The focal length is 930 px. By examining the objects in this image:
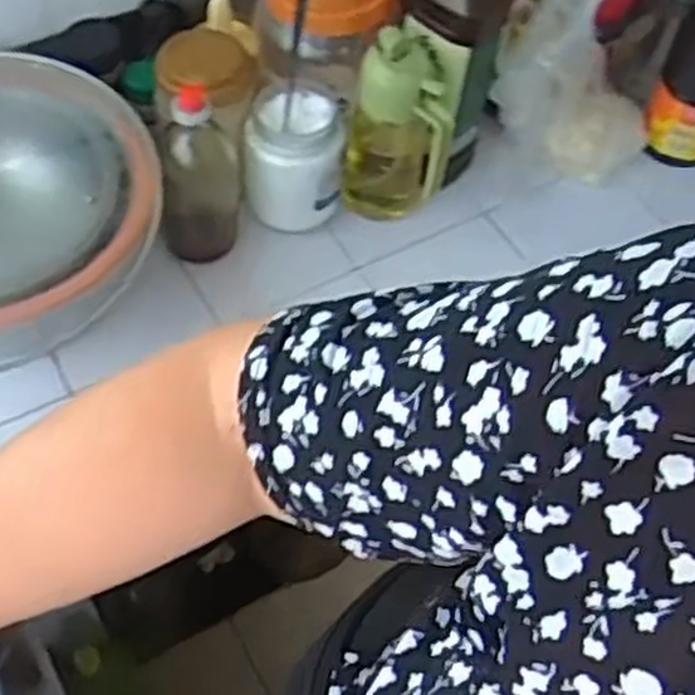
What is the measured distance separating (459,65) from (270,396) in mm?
578

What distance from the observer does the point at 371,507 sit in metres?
0.341

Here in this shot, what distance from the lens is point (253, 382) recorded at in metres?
0.363

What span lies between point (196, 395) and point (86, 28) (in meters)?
0.625

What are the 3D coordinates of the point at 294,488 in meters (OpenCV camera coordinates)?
(-0.021, 0.055, 0.360)

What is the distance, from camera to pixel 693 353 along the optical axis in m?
0.241

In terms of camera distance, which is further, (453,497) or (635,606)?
(453,497)

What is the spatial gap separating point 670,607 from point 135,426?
0.221m

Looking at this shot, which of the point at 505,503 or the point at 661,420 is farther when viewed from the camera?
the point at 505,503

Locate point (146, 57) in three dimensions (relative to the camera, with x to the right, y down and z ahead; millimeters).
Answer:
(-194, -279, 901)

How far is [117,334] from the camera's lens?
85.7 cm

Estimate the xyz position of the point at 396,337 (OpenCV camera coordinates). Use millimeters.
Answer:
(17, -3, 334)

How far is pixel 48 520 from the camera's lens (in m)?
0.370

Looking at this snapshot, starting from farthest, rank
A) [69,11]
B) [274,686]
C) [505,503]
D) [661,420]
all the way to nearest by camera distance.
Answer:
[274,686]
[69,11]
[505,503]
[661,420]

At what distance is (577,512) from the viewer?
0.872 ft

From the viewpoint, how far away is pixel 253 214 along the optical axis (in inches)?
35.94

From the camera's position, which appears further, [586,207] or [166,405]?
[586,207]

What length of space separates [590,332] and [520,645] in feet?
0.301

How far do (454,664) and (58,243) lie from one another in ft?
1.752

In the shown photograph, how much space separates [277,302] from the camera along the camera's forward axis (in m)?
0.917

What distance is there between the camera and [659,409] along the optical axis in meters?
0.243

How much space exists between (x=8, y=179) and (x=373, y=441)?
56.3 centimetres

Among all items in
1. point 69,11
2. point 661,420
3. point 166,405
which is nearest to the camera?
point 661,420
